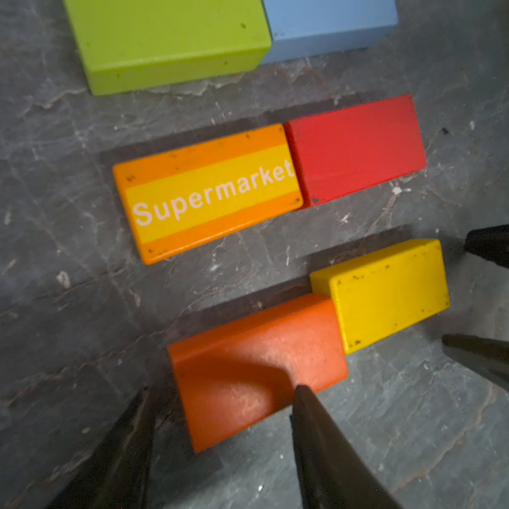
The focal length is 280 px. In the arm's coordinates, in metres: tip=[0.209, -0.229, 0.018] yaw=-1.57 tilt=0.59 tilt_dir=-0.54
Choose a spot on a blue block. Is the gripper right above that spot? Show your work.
Blue block: at (325, 22)
Spot straight below the gripper: (221, 407)
Offset right in the image ≈ 0.036 m
Offset up in the image ≈ 0.126 m
Image right, in the arm's axes = (cos(yaw), sin(yaw)) = (cos(-1.57), sin(-1.57)) = (0.001, -1.000)
Image up, in the arm's axes = (-sin(yaw), cos(yaw)) = (1.000, 0.001)
Move = offset right · image right + offset up · image up = 0.036 · (0.001, -1.000) + 0.126 · (1.000, 0.001) = (0.126, -0.036) m
New position = tip + move = (0.209, -0.229) + (0.126, -0.036) = (0.335, -0.265) m
Distance to move = √(0.126² + (-0.036)²) = 0.131 m
Lined up (within 0.02 m)? 0.131 ≥ 0.02, so no
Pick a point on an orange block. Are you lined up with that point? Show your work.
Orange block: at (255, 369)
Spot straight below the gripper: (221, 407)
Offset right in the image ≈ 0.010 m
Offset up in the image ≈ 0.012 m
Image right, in the arm's axes = (cos(yaw), sin(yaw)) = (cos(-1.57), sin(-1.57)) = (0.001, -1.000)
Image up, in the arm's axes = (-sin(yaw), cos(yaw)) = (1.000, 0.001)
Move = offset right · image right + offset up · image up = 0.010 · (0.001, -1.000) + 0.012 · (1.000, 0.001) = (0.012, -0.010) m
New position = tip + move = (0.209, -0.229) + (0.012, -0.010) = (0.221, -0.239) m
Distance to move = √(0.012² + (-0.010)²) = 0.016 m
Lined up (within 0.02 m)? 0.016 < 0.02, so yes
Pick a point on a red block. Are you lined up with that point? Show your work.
Red block: at (357, 150)
Spot straight below the gripper: (221, 407)
Offset right in the image ≈ 0.051 m
Offset up in the image ≈ 0.084 m
Image right, in the arm's axes = (cos(yaw), sin(yaw)) = (cos(-1.57), sin(-1.57)) = (0.001, -1.000)
Image up, in the arm's axes = (-sin(yaw), cos(yaw)) = (1.000, 0.001)
Move = offset right · image right + offset up · image up = 0.051 · (0.001, -1.000) + 0.084 · (1.000, 0.001) = (0.084, -0.051) m
New position = tip + move = (0.209, -0.229) + (0.084, -0.051) = (0.293, -0.280) m
Distance to move = √(0.084² + (-0.051)²) = 0.098 m
Lined up (within 0.02 m)? 0.098 ≥ 0.02, so no
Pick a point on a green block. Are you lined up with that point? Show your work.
Green block: at (167, 40)
Spot straight below the gripper: (221, 407)
Offset right in the image ≈ -0.020 m
Offset up in the image ≈ 0.107 m
Image right, in the arm's axes = (cos(yaw), sin(yaw)) = (cos(-1.57), sin(-1.57)) = (0.001, -1.000)
Image up, in the arm's axes = (-sin(yaw), cos(yaw)) = (1.000, 0.001)
Move = offset right · image right + offset up · image up = -0.020 · (0.001, -1.000) + 0.107 · (1.000, 0.001) = (0.107, 0.020) m
New position = tip + move = (0.209, -0.229) + (0.107, 0.020) = (0.316, -0.209) m
Distance to move = √(0.107² + 0.020²) = 0.109 m
Lined up (within 0.02 m)? 0.109 ≥ 0.02, so no
